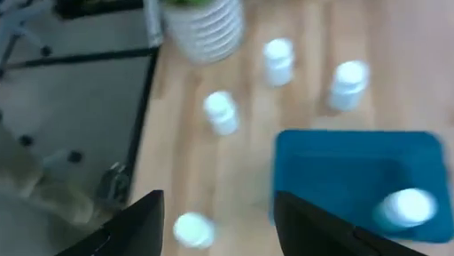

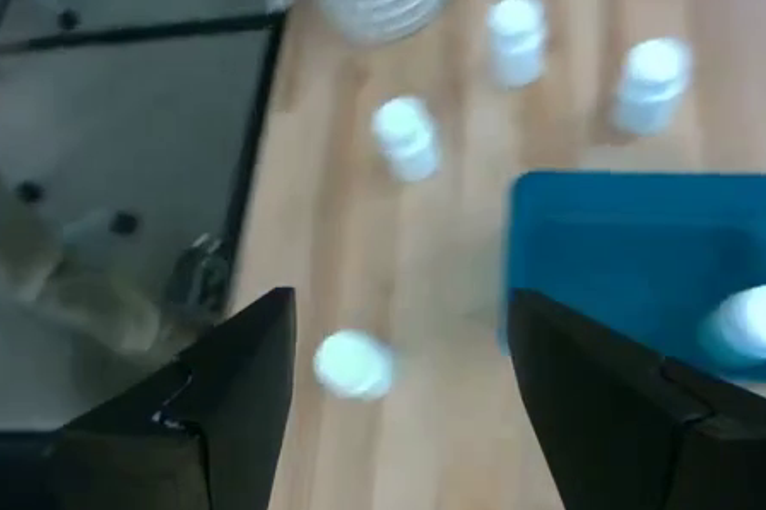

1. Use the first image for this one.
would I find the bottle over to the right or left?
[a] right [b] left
a
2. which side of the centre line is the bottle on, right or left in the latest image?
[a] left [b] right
b
